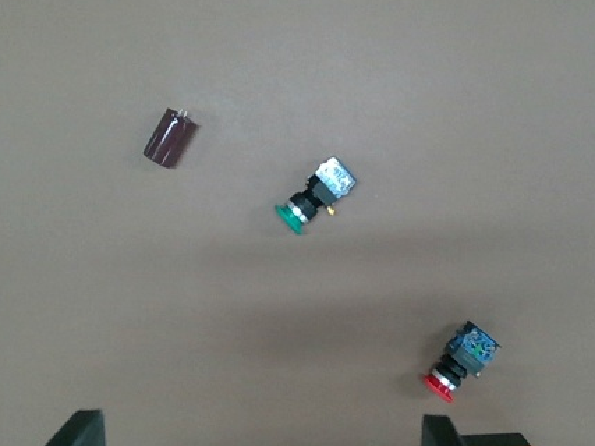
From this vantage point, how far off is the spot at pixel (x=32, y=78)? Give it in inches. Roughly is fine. 21 in
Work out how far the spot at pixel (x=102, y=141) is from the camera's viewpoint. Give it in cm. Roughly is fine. 54 cm
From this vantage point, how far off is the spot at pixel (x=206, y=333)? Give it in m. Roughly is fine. 0.56 m
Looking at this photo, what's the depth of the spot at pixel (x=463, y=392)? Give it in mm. 557 mm
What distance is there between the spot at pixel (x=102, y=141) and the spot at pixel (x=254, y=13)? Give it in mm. 196 mm
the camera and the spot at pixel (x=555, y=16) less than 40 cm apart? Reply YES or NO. NO
